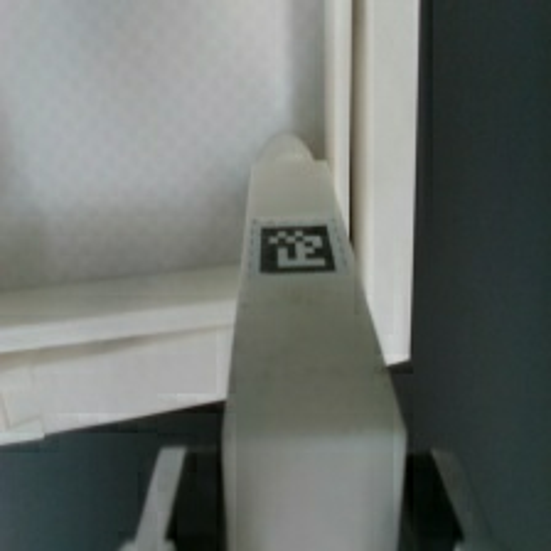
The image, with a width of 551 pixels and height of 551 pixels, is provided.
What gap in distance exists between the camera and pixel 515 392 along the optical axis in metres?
0.23

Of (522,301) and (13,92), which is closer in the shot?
(13,92)

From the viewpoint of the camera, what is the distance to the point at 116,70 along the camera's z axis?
176mm

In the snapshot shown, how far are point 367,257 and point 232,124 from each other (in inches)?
2.84

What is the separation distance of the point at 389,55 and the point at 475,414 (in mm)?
139

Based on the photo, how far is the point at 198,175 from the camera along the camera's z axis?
7.38 inches

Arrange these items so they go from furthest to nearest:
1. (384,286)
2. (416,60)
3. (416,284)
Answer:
(416,284) → (384,286) → (416,60)

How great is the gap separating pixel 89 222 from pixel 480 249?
200mm

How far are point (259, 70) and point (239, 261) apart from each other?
0.05 m

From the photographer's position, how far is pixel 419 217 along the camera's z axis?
0.20m

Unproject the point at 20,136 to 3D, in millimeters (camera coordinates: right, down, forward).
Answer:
(-119, -35, 179)

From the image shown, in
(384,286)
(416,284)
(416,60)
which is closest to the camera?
(416,60)

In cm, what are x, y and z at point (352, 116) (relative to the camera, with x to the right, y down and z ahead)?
(3.1, -3.7, 16.4)

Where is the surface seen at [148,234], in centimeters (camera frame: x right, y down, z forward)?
(-6.4, -1.0, 19.1)

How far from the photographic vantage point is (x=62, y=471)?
0.22 meters

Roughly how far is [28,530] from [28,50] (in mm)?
154

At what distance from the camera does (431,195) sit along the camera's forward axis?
19.9 cm

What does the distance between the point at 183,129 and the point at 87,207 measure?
5.1 centimetres

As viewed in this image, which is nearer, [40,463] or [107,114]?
[107,114]

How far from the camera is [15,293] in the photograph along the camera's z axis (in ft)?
0.63

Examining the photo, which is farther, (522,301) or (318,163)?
(522,301)

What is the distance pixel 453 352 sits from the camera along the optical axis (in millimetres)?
219

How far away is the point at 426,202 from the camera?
0.20m
